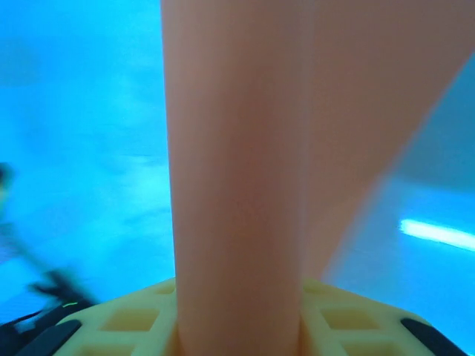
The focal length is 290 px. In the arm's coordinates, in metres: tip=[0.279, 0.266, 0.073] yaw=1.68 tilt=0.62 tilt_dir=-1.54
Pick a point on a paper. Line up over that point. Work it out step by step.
Paper: at (237, 148)
Going straight down, the gripper lands at: (315, 206)
Gap right in the image ≈ 0.014 m, after correcting for the viewing angle (in raw pixels, the point is left of the landing spot)
Gap up in the image ≈ 0.055 m
Image right, in the arm's axes = (cos(yaw), sin(yaw)) = (cos(1.68), sin(1.68)) = (-0.109, 0.994)
Image up, in the arm's axes = (-sin(yaw), cos(yaw)) = (-0.994, -0.109)
Move = gap right × image right + gap up × image up = 0.014 × (-0.109, 0.994) + 0.055 × (-0.994, -0.109) = (-0.056, 0.008) m
Goal = tip + move = (0.279, 0.266) + (-0.056, 0.008) = (0.223, 0.274) m
Length of the move = √((-0.056)² + 0.008²) = 0.057 m
Lined up before the move (within 0.02 m)? 0.057 ≥ 0.02, so no
